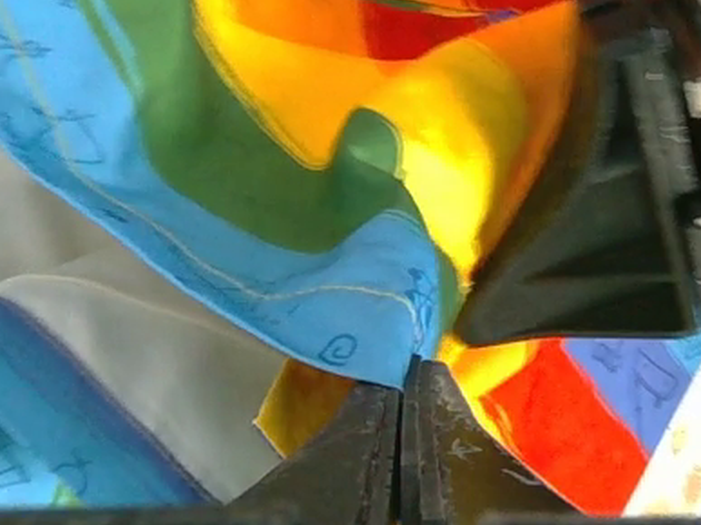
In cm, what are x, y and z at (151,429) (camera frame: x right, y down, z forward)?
(-5.5, 4.7, 22.3)

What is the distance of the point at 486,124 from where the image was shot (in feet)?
0.771

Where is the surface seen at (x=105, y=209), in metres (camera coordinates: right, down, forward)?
(-0.062, -0.014, 0.207)

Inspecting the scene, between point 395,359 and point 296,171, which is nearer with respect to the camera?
point 395,359

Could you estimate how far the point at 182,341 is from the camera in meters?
0.229

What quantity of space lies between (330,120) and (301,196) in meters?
0.040

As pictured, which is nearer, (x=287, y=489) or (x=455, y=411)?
(x=287, y=489)

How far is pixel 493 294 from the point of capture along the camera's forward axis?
250 millimetres

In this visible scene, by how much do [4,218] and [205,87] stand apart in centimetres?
6.6

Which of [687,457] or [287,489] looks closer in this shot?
[287,489]

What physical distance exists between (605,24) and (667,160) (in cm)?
3.8

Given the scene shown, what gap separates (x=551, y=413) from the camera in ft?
1.129

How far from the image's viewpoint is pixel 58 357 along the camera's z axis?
21.3cm

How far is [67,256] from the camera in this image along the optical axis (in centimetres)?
22.3

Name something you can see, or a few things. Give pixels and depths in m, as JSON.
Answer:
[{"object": "jacket", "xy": [198, 109], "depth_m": 0.232}]

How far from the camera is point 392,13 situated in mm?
284

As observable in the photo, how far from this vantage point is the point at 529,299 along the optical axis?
248mm

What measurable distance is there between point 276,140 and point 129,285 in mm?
61
